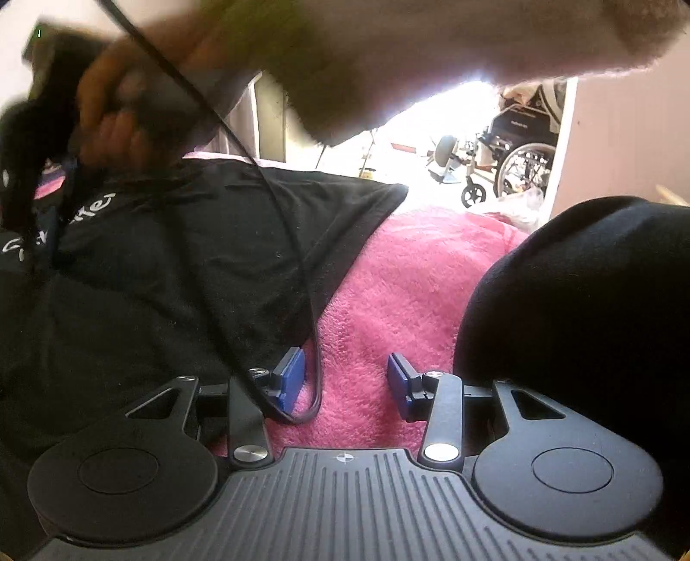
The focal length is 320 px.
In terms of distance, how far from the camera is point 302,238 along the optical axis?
0.25m

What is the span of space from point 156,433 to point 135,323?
12.8 centimetres

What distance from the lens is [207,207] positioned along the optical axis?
0.28m

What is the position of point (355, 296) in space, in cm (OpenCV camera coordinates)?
(0.6, 0.8, 20.1)

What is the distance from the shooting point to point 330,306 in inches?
7.66

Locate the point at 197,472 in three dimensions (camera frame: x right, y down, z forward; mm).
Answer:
(-30, 38, 52)

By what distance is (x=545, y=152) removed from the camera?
124.8 centimetres

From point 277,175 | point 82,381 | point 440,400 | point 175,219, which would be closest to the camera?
point 440,400

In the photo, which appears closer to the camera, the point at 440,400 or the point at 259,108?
the point at 440,400

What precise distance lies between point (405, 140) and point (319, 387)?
2716 mm

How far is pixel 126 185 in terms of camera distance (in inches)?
13.04

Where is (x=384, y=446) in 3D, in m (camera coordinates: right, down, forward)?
(0.017, 0.070, 0.125)

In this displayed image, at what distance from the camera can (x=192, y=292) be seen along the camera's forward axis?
0.19 m

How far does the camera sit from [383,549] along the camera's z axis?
0.125ft

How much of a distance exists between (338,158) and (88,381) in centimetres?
220.3

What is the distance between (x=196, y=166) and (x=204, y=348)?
317 millimetres

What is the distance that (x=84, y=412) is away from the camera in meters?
0.11

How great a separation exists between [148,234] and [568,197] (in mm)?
1359

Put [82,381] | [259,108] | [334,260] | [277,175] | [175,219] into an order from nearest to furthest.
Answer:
[82,381] → [334,260] → [175,219] → [277,175] → [259,108]

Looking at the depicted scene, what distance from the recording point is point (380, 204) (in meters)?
0.30

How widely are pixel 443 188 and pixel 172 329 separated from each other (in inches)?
77.16

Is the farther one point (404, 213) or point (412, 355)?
point (404, 213)
